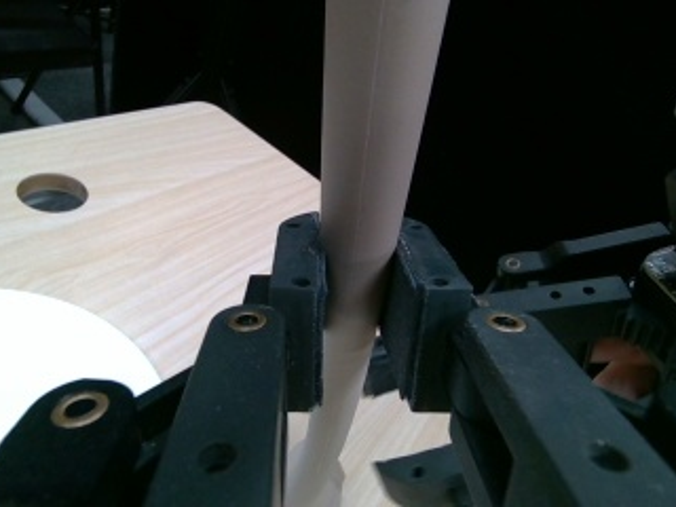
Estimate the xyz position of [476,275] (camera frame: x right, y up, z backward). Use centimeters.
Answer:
(36.5, -5.9, -123.0)

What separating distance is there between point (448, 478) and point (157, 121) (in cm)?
46.9

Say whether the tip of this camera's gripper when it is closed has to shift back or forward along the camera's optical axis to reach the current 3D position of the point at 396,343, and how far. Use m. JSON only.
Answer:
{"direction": "back", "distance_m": 0.018}

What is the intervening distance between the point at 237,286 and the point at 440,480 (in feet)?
0.843

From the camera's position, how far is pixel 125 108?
53.26 inches

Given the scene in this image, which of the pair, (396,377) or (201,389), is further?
(396,377)

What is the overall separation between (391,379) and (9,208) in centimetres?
31.4

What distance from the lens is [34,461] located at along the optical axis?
50 mm

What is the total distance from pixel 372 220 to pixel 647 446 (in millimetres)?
53

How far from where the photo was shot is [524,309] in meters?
0.158

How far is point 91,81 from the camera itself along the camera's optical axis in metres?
1.669

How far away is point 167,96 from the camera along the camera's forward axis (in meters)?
1.434

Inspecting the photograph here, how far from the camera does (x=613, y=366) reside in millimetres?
178

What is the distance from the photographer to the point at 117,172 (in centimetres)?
40.0

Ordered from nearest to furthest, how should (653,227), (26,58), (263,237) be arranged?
(653,227) → (263,237) → (26,58)

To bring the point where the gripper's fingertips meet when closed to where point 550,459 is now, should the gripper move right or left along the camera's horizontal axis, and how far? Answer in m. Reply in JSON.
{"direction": "right", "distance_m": 0.018}

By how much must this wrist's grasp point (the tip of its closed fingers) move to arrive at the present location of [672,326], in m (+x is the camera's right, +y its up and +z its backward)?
(0.096, -0.020, -0.030)

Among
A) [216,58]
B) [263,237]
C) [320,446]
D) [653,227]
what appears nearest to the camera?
[320,446]

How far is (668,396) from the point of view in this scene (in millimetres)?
62

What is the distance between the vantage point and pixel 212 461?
5.1cm

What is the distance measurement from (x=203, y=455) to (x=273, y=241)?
36.4 centimetres

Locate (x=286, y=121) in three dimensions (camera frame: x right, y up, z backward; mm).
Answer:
(-160, 406, -1405)

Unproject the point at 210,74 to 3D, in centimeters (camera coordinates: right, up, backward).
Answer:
(-38.6, 53.9, -136.5)

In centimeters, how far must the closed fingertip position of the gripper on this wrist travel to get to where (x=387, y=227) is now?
2.4

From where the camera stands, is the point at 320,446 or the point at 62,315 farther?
the point at 62,315

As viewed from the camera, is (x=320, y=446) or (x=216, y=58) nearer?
(x=320, y=446)

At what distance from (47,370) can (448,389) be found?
0.794ft
